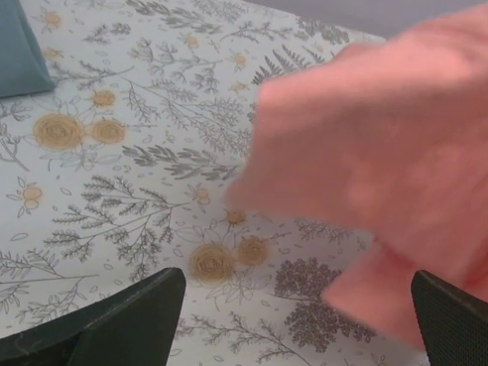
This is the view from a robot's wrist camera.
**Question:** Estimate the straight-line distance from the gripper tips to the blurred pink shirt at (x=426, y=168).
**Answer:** 4.2 inches.

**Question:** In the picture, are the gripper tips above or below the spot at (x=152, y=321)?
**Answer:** Above.

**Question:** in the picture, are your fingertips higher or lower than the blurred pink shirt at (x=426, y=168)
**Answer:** Lower.

